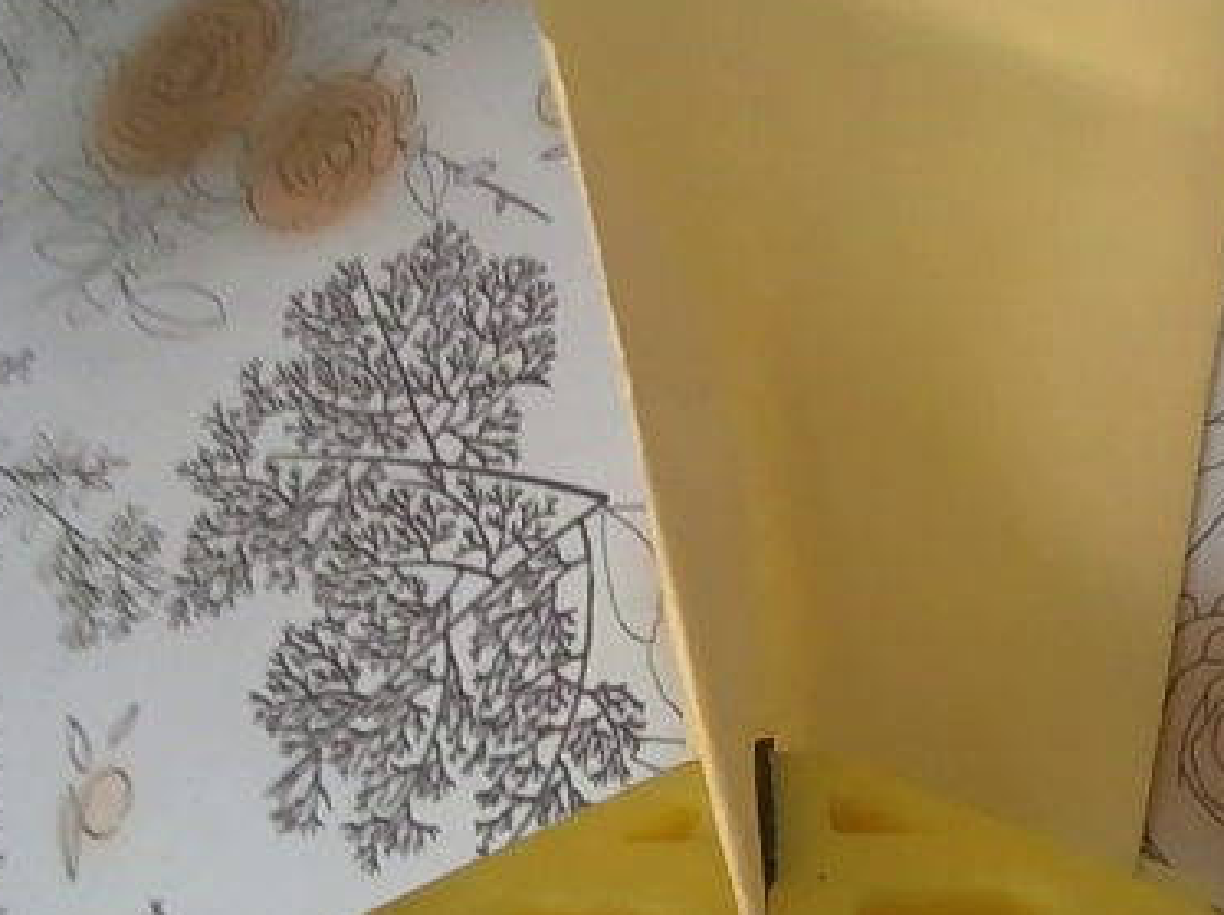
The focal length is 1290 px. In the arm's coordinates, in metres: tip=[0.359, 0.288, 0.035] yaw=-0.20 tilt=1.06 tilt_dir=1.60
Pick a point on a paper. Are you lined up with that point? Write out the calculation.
Paper: pixel (910, 191)
Spot straight below the gripper: (764, 818)
Gap right in the picture ≈ 0.014 m
Gap up in the picture ≈ 0.064 m
Picture right, in the arm's axes = (cos(yaw), sin(yaw)) = (cos(-0.20), sin(-0.20)) = (0.980, -0.199)
Picture up, in the arm's axes = (-sin(yaw), cos(yaw)) = (0.199, 0.980)
Move = gap right × picture right + gap up × picture up = 0.014 × (0.980, -0.199) + 0.064 × (0.199, 0.980) = (0.026, 0.060) m
New position = tip + move = (0.359, 0.288) + (0.026, 0.060) = (0.385, 0.348) m
Length of the move = √(0.026² + 0.060²) = 0.065 m
Lined up (within 0.02 m)? 0.065 ≥ 0.02, so no
